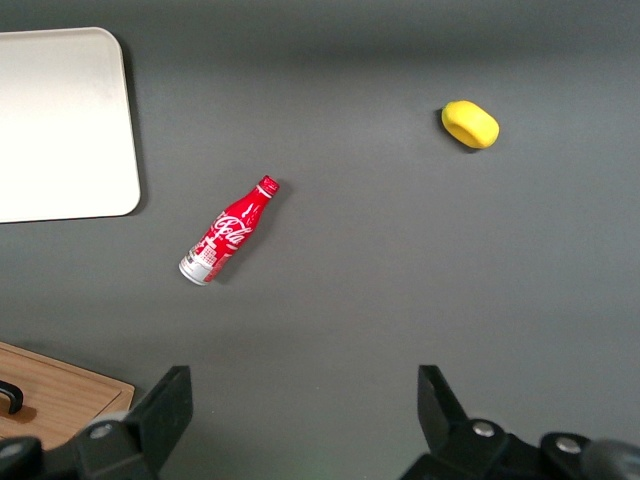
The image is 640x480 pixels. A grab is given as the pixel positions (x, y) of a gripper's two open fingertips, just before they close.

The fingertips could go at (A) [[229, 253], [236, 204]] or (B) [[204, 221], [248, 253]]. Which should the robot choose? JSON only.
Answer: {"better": "B", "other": "too_narrow"}

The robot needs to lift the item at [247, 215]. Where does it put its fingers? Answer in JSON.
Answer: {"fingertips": [[213, 212], [251, 245]]}

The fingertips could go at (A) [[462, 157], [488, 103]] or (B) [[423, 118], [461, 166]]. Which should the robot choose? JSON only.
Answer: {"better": "A", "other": "misses"}

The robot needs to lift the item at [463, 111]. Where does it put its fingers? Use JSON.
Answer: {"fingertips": [[453, 144], [481, 106]]}

